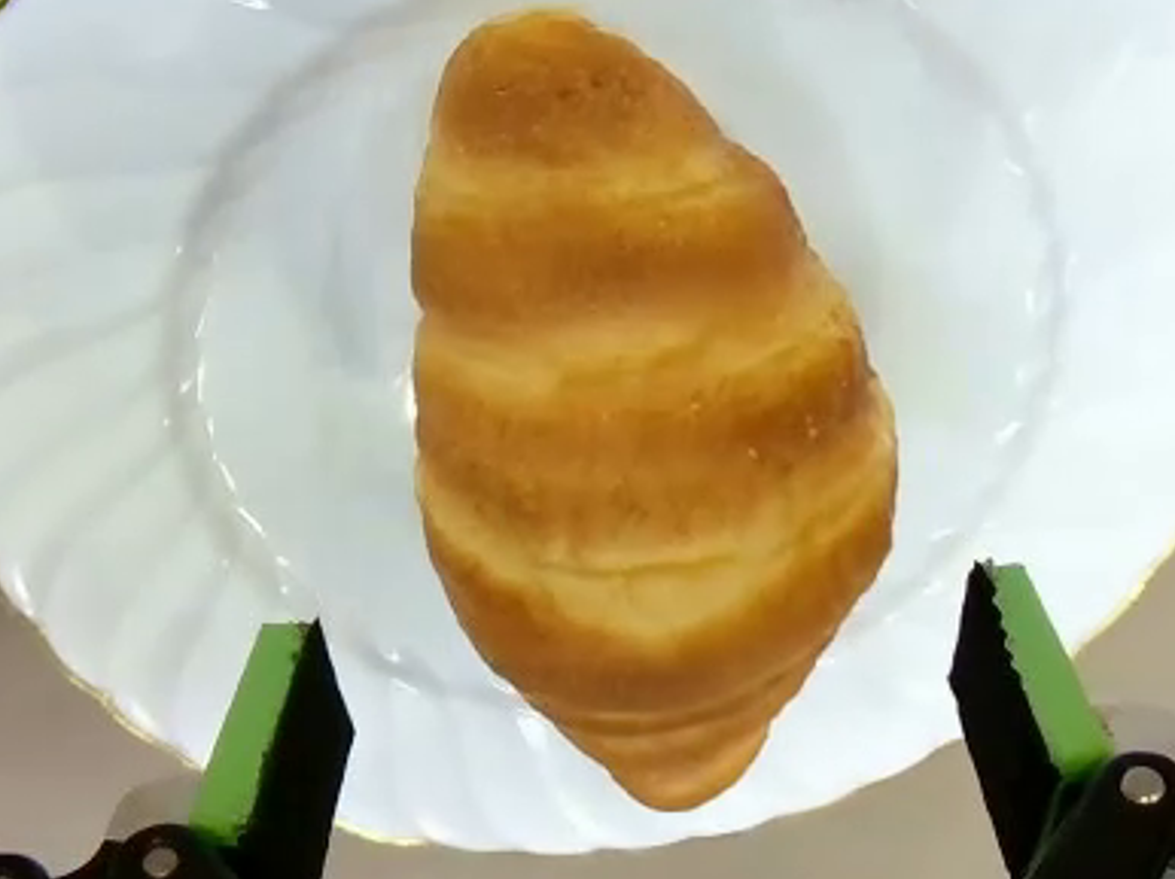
So how far away from us is the white plate in this picture, in cm? Return JSON. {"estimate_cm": 14.5}
will need to grip the bread, how wide is it
(in cm) Return JSON. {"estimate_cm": 6.6}
What's the distance to the bread from the camera position, in cm? Return JSON. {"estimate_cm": 13.0}
